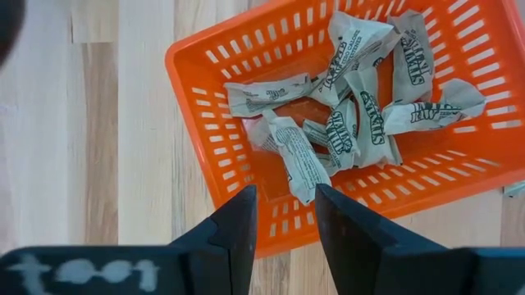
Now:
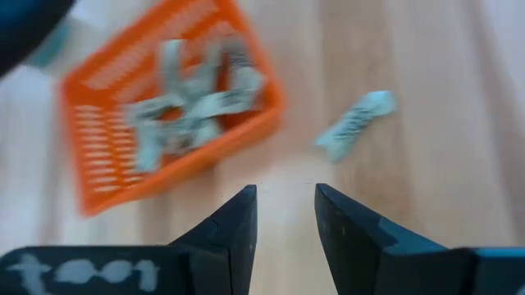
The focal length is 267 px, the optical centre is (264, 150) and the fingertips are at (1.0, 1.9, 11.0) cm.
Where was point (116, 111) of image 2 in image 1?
[222, 92]
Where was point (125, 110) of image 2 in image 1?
[230, 92]
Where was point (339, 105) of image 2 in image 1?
out of view
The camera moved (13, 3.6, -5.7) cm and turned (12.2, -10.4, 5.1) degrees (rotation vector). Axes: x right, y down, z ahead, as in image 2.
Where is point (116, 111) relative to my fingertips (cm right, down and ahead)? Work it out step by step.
Match in image 1: (222, 92)
Lens distortion: small
Corrected for the turn = (222, 92) rotated by (-12.2, 10.4, -5.1) degrees = (269, 152)
Disparity in x = 269 - 116 = 153 px
Pixels from centre = 269 - 264 = 5 px
Depth = (focal length * move right - pixels from centre * move ahead) / disparity = (267 * 13 - 5 * (-5.7)) / 153 = (3471 - (-28.5)) / 153 = 3499.5 / 153 = 22.9 cm
Right of the camera ≈ -12.8 cm
Down from the camera ≈ -3.5 cm
Offset = (right, down, depth) - fingertips = (-12.8, -3.5, 22.9) - (1.0, 1.9, 11.0) = (-13.8, -5.4, 11.9) cm
If I closed now, would that point be between the fingertips? no
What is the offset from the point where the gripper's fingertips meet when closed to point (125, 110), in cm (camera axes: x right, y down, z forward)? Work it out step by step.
Match in image 1: (230, 92)
Lens distortion: small
Corrected for the turn = (230, 92) rotated by (-12.2, 10.4, -5.1) degrees = (277, 151)
Disparity in x = 277 - 125 = 152 px
Pixels from centre = 277 - 264 = 13 px
Depth = (focal length * move right - pixels from centre * move ahead) / disparity = (267 * 13 - 13 * (-5.7)) / 152 = (3471 - (-74.1)) / 152 = 3545.1 / 152 = 23.3 cm
Right of the camera = (x - centre x) * depth / focal length = (125 - 264) * 23.3 / 267 = -12.1 cm
Down from the camera = (y - centre y) * depth / focal length = (110 - 150) * 23.3 / 267 = -3.5 cm
Offset = (right, down, depth) - fingertips = (-12.1, -3.5, 23.3) - (1.0, 1.9, 11.0) = (-13.1, -5.4, 12.3) cm
If I closed now, would that point be between the fingertips? no
